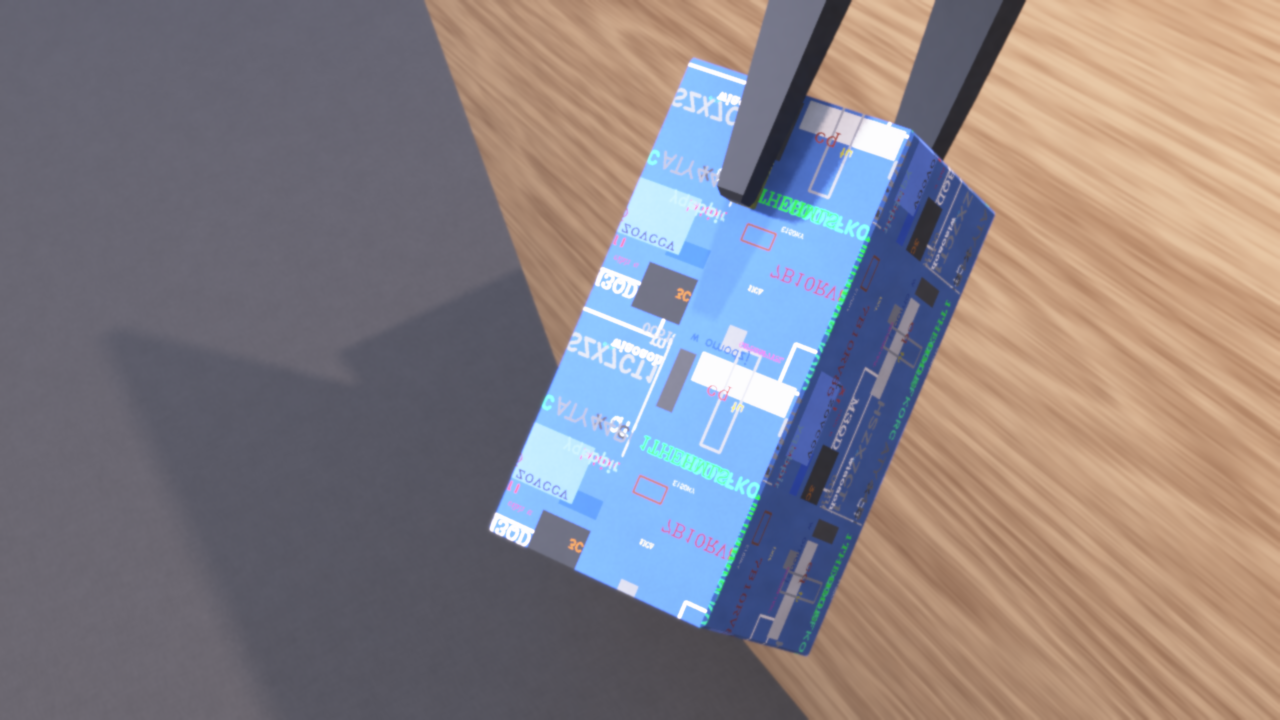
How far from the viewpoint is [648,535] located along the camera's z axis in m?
0.53

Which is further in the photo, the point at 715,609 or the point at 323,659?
the point at 323,659

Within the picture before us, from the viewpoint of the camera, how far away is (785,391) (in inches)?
20.56

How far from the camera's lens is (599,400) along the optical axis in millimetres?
541

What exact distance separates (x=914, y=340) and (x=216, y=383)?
2.41 m

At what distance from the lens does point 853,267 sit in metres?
0.52

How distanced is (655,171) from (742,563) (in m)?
0.10

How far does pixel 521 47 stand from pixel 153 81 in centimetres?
212.4

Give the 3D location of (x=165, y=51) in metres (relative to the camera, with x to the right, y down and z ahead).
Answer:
(-0.831, -0.540, 4.007)

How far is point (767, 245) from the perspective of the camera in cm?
53.2

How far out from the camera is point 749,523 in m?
0.52

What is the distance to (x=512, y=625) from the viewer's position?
2.28m

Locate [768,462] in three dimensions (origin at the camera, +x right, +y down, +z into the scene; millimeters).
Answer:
(29, 23, 520)

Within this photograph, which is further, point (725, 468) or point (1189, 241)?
point (1189, 241)

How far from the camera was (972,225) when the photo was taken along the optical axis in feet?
1.88

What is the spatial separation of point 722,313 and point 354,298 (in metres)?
2.49

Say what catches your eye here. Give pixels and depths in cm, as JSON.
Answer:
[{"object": "box", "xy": [747, 367], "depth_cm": 52.7}]
